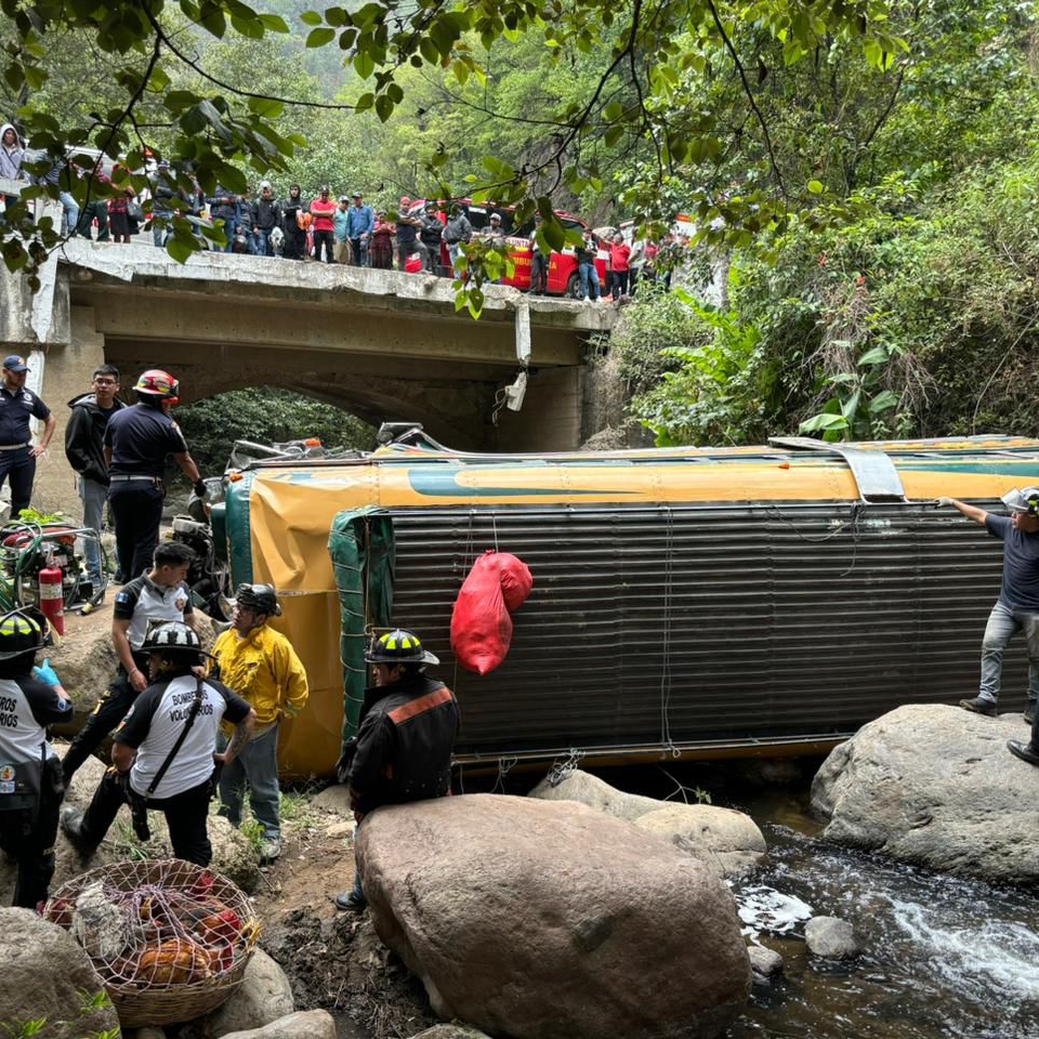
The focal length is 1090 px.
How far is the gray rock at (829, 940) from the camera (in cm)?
562.9
